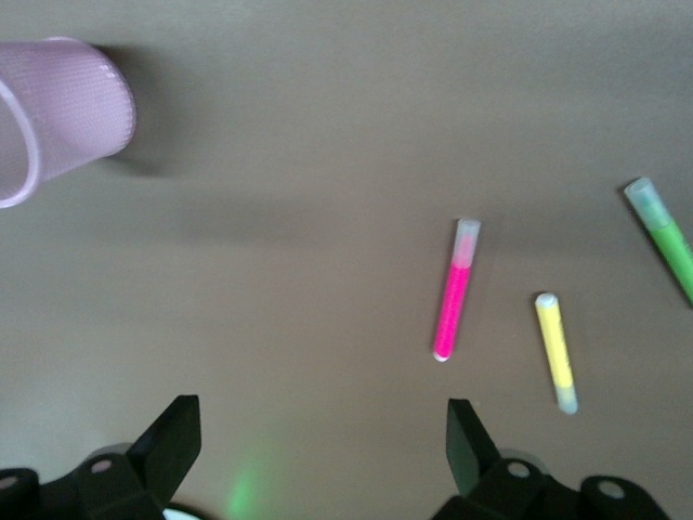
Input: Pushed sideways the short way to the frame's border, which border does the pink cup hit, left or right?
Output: left
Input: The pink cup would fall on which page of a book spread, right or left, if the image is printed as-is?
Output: left
